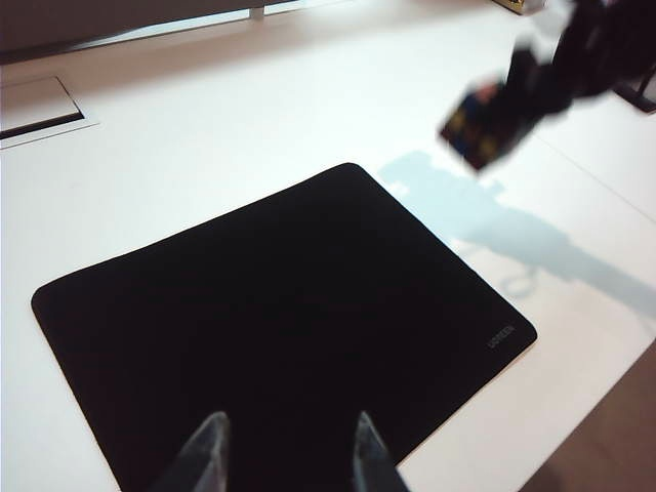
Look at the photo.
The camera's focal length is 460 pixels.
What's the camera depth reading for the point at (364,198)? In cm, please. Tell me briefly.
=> About 52.8 centimetres.
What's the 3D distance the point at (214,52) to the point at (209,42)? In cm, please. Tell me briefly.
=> Roughly 2.8 centimetres in a straight line.
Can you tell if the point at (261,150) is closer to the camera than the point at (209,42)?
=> Yes
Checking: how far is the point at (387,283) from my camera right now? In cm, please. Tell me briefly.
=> Roughly 45.7 centimetres from the viewpoint.
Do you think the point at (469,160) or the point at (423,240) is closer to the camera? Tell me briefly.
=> The point at (469,160), I think.
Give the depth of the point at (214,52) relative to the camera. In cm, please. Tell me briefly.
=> Somewhere near 66.2 centimetres.
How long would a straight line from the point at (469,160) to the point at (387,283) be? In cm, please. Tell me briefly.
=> Around 14.0 centimetres, point to point.
